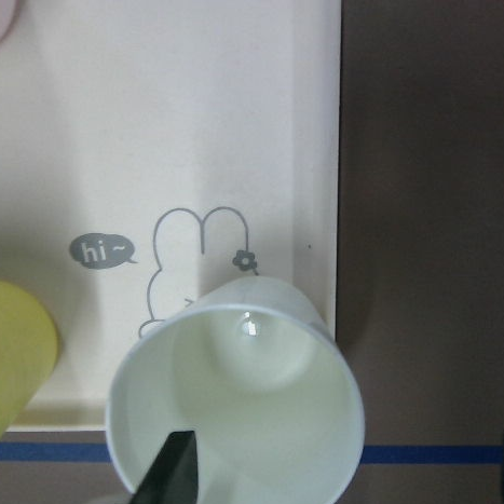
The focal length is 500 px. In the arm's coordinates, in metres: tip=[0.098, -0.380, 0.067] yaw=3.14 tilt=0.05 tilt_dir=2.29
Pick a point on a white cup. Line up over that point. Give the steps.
White cup: pixel (246, 369)
Where the gripper would land: (354, 440)
Gap right in the picture ~ -0.042 m
Gap up in the picture ~ -0.003 m
Picture right, in the arm's axes = (cos(yaw), sin(yaw)) = (cos(3.14), sin(3.14)) = (-1.000, 0.002)
Picture up, in the arm's axes = (-sin(yaw), cos(yaw)) = (-0.002, -1.000)
Move = gap right * picture right + gap up * picture up = -0.042 * (-1.000, 0.002) + (-0.003) * (-0.002, -1.000) = (0.042, 0.003) m
Target = tip + move = (0.098, -0.380) + (0.042, 0.003) = (0.140, -0.377) m
Length of the move = sqrt(0.042**2 + 0.003**2) = 0.042 m
Lined up to begin with (within 0.02 m)? 0.042 >= 0.02, so no
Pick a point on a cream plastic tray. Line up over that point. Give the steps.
Cream plastic tray: pixel (153, 139)
Where the gripper would land: (354, 440)
Gap right in the picture ~ -0.076 m
Gap up in the picture ~ 0.103 m
Picture right, in the arm's axes = (cos(yaw), sin(yaw)) = (cos(3.14), sin(3.14)) = (-1.000, 0.002)
Picture up, in the arm's axes = (-sin(yaw), cos(yaw)) = (-0.002, -1.000)
Move = gap right * picture right + gap up * picture up = -0.076 * (-1.000, 0.002) + 0.103 * (-0.002, -1.000) = (0.076, -0.103) m
Target = tip + move = (0.098, -0.380) + (0.076, -0.103) = (0.174, -0.483) m
Length of the move = sqrt(0.076**2 + (-0.103)**2) = 0.128 m
Lined up to begin with (within 0.02 m)? 0.128 >= 0.02, so no
